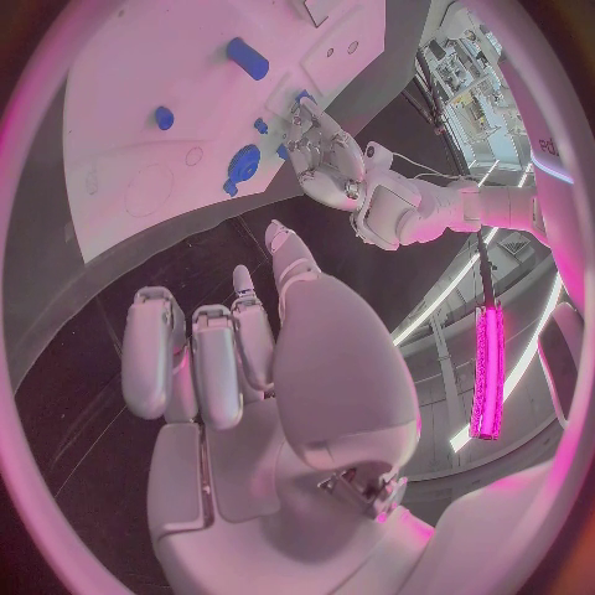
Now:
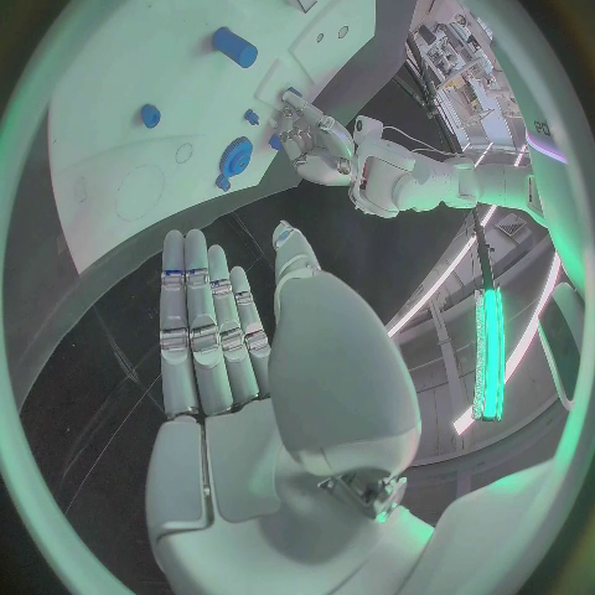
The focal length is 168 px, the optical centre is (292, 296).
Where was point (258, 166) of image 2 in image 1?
[265, 174]
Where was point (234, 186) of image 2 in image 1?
[241, 191]
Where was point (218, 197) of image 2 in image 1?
[225, 201]
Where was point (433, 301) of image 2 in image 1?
[434, 317]
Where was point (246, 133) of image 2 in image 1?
[254, 141]
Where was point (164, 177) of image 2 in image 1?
[174, 178]
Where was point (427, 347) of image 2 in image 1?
[426, 363]
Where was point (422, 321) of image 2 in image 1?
[422, 336]
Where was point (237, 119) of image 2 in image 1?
[246, 127]
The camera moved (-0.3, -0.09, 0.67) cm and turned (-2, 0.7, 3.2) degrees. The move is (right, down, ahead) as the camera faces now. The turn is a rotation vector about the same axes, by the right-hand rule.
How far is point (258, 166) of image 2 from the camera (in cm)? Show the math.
Match in image 1: (265, 174)
Lens distortion: too large to triangulate
Depth by eye ≈ 33.2 cm
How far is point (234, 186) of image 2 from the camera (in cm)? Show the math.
Match in image 1: (241, 191)
Lens distortion: too large to triangulate
Depth by eye ≈ 31.9 cm
